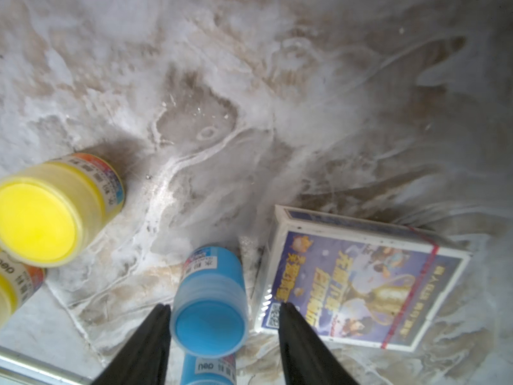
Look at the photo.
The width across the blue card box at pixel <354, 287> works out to 6.2 cm.
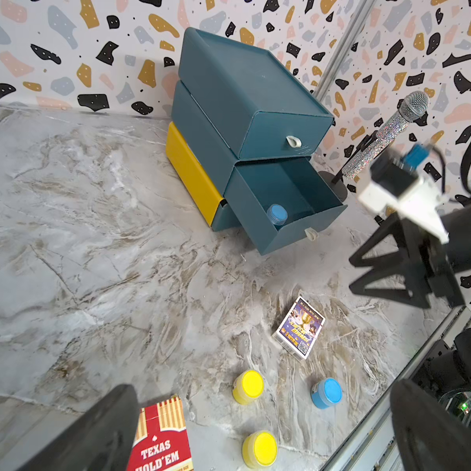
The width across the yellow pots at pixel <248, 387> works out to 4.4 cm.
